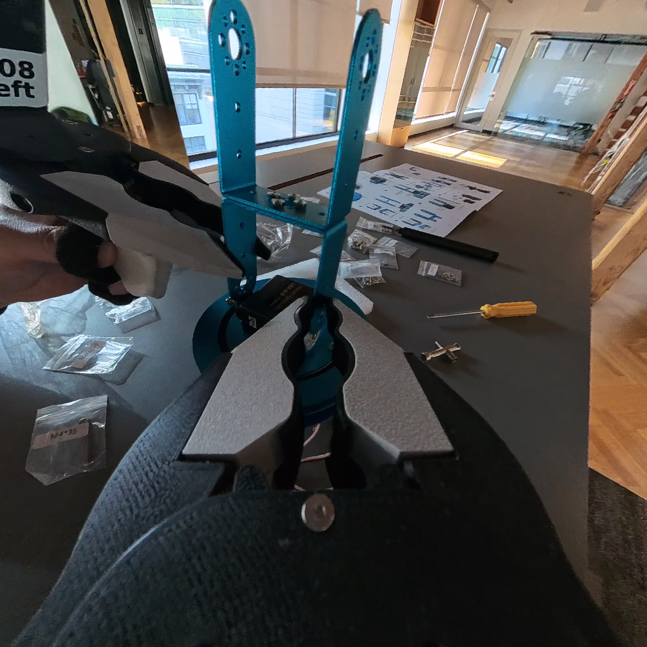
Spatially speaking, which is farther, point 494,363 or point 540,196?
point 540,196

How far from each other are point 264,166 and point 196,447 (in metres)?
0.778

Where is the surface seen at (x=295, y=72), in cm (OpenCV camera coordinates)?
(-40.0, -352.3, 381.2)

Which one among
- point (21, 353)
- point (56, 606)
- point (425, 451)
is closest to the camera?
point (56, 606)

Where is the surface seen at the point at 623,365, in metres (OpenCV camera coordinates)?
(2.173, 0.307, 1.968)

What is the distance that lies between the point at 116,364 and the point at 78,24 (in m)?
4.845

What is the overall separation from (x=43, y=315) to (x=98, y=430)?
0.544 ft

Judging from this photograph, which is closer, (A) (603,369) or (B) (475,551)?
(B) (475,551)

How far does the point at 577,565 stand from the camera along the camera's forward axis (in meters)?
0.168

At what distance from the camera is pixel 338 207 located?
0.110m

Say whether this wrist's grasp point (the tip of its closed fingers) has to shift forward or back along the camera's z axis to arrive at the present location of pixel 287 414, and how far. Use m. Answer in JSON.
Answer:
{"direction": "back", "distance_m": 0.080}

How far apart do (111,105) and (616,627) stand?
18.457 feet

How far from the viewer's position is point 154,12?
2593 mm

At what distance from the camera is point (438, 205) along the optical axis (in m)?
0.564

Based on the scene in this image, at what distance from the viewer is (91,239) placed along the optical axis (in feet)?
0.476

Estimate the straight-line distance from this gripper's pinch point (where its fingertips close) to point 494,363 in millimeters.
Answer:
227

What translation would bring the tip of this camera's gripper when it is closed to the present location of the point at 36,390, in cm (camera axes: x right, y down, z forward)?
(-23.0, 6.8, 6.6)

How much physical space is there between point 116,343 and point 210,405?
24.6 centimetres

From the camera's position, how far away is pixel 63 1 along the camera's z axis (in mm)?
2774

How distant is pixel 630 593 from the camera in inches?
40.92

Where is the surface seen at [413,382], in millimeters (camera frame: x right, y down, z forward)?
(27, 18, 83)

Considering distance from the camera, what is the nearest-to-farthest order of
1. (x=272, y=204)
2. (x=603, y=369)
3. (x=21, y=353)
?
(x=272, y=204) < (x=21, y=353) < (x=603, y=369)

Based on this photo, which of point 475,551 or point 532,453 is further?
point 532,453

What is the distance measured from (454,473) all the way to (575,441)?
0.256 m

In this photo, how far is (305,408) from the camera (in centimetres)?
15.2

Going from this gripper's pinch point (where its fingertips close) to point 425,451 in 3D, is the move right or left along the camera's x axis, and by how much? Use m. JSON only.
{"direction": "right", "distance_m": 0.026}

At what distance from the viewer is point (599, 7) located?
480.4 cm
